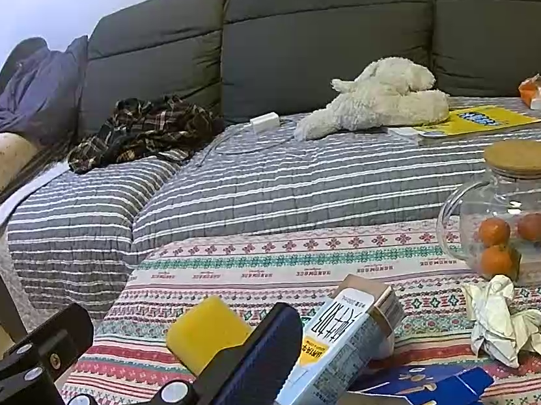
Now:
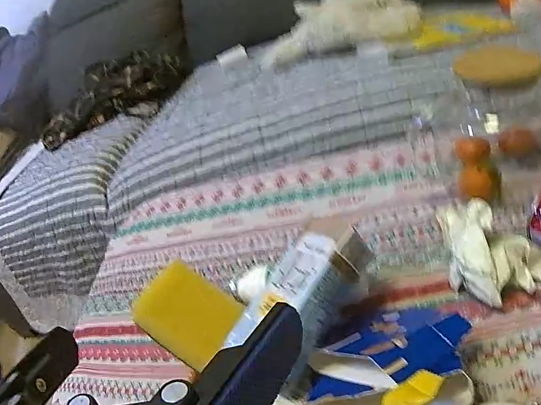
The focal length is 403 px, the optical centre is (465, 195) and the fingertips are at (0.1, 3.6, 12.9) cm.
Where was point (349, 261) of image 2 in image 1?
[384, 315]
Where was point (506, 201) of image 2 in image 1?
[523, 281]
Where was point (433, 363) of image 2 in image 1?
[459, 404]
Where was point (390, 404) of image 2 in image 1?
out of view
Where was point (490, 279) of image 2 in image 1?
[509, 342]
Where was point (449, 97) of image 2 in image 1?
[475, 180]
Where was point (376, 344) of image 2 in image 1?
[406, 388]
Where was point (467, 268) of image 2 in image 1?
[489, 331]
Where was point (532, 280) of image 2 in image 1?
out of view
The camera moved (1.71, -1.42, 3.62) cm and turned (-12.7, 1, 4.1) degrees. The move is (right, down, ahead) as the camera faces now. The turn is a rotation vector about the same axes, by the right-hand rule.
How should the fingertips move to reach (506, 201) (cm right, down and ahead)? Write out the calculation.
In image 1: (523, 281)
Lens distortion: too large to triangulate
Depth ≈ 37.8 cm
Right of the camera = (x - centre x) * depth / focal length = (506 - 465) * 37.8 / 403 = 3.8 cm
Down from the camera = (y - centre y) * depth / focal length = (201 - 195) * 37.8 / 403 = 0.6 cm
From the fingertips = (right, down, depth) - fingertips = (3.8, 0.6, 37.8) - (0.1, 3.6, 12.9) = (3.7, -3.0, 24.9) cm
If I closed now, would that point be between the fingertips? no
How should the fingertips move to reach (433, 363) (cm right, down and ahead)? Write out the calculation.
In image 1: (459, 404)
Lens distortion: too large to triangulate
Depth ≈ 20.0 cm
Right of the camera ≈ -1.7 cm
Down from the camera ≈ 8.9 cm
From the fingertips = (right, down, depth) - fingertips = (-1.7, 8.9, 20.0) - (0.1, 3.6, 12.9) = (-1.8, 5.3, 7.1) cm
If I closed now, would that point be between the fingertips? no
